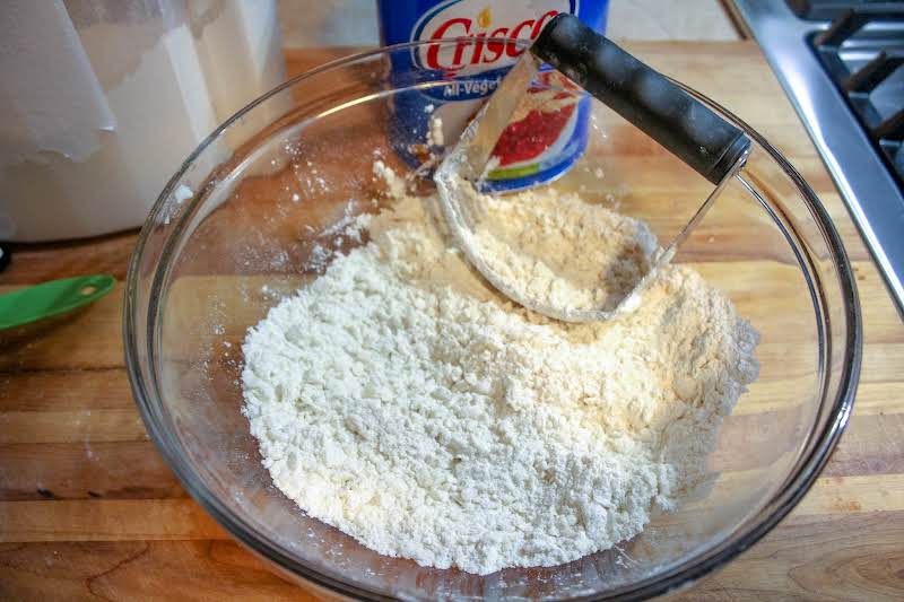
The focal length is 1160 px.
> the depth at the clear glass bowl rim, in m?
About 0.353 metres.
> Along the viewing direction, how far away is point (902, 354), in m?
About 0.462 metres.
> What's the z-distance of point (392, 62) from the camera, in m?
About 0.485 metres.
> How far off is point (575, 147) from whoever took this picture, in m?
About 0.507 metres.
> What's the depth to point (280, 153), in m?
About 0.490 metres.
> Report the point-to-point distance between the clear glass bowl rim @ (626, 592) and point (902, 354). Answer in m.
About 0.180 metres.
> How far is point (280, 153) away from point (575, 147), in m?
About 0.128 metres.
